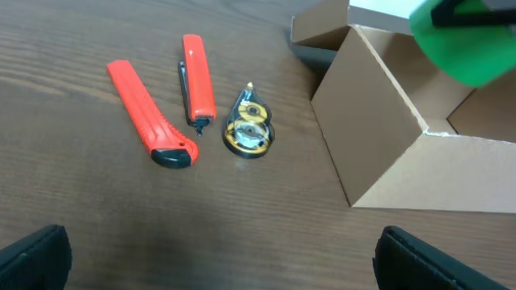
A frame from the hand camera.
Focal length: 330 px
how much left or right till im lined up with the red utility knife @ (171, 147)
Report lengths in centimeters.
left by 3.9 centimetres
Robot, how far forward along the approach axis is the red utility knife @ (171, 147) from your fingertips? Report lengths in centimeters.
16.2 centimetres
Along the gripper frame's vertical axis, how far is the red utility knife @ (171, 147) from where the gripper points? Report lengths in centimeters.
down by 6.0 centimetres
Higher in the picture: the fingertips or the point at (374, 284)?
the fingertips
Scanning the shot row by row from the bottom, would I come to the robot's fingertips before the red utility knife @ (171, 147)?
yes
